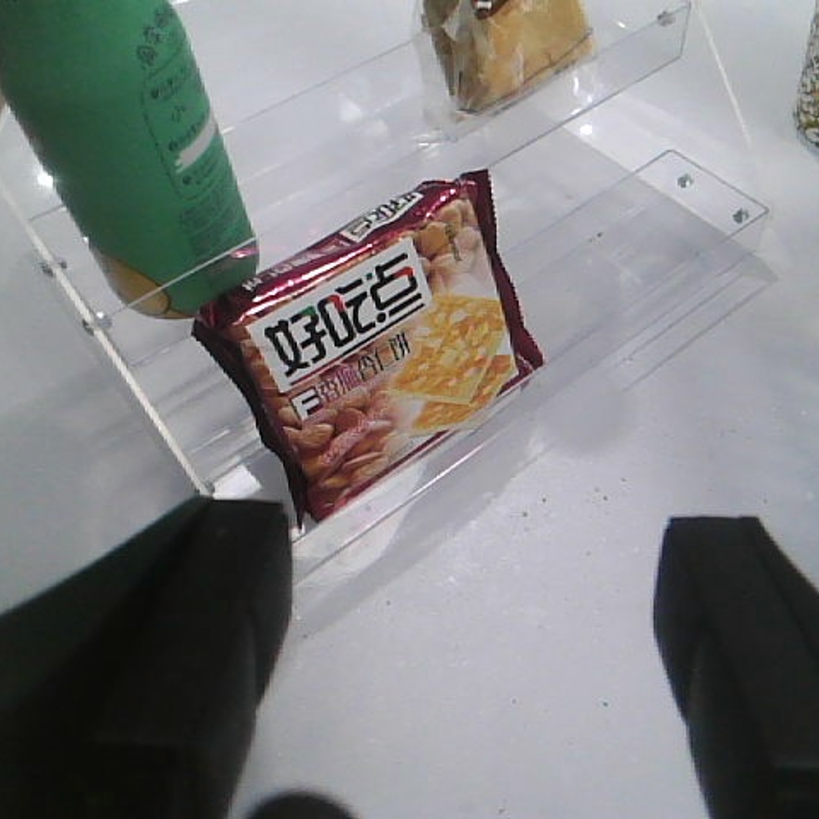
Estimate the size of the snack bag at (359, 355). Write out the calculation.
Real size ≈ 13.3 cm
Edge pixels: (256, 415), (506, 272)
Size in the image = sqrt((506 - 256)^2 + (415 - 272)^2) = 288 px
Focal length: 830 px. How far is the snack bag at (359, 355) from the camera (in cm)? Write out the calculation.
Distance = focal length * real size / size in the image = 830 * 13.3 / 288 = 38.3 cm
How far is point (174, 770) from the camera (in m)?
0.072
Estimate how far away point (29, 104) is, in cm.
28.3
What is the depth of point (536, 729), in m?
0.349
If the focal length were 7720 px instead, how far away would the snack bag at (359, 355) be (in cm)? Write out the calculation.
Distance = focal length * real size / size in the image = 7720 * 13.3 / 288 = 356.5 cm
